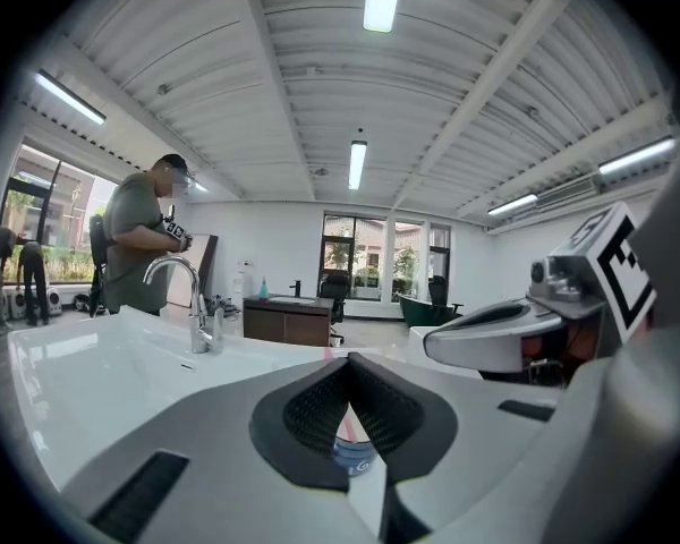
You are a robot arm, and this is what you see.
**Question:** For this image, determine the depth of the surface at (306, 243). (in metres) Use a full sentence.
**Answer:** From where the picture was taken, the surface at (306, 243) is about 3.80 metres away.

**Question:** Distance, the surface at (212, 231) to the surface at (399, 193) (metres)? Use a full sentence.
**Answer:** Going straight from the surface at (212, 231) to the surface at (399, 193) covers 4.41 metres.

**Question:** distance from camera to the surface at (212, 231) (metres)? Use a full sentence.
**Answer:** Measured from the camera, the surface at (212, 231) is 3.63 metres away.

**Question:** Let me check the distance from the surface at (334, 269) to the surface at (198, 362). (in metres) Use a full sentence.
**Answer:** The distance separating the surface at (334, 269) and the surface at (198, 362) is roughly 3.59 metres.

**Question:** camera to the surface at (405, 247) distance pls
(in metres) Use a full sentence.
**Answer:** The depth of the surface at (405, 247) is 3.91 metres.

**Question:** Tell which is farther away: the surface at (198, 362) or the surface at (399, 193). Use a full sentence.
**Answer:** Seen from the camera, of the surface at (198, 362) and the surface at (399, 193) the further one is the surface at (399, 193).

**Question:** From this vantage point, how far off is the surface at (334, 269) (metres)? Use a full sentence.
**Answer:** The estimated depth of the surface at (334, 269) from the camera is 3.91 metres.

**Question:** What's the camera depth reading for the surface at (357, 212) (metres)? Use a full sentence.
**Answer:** The scene depth at the surface at (357, 212) is 3.85 metres.

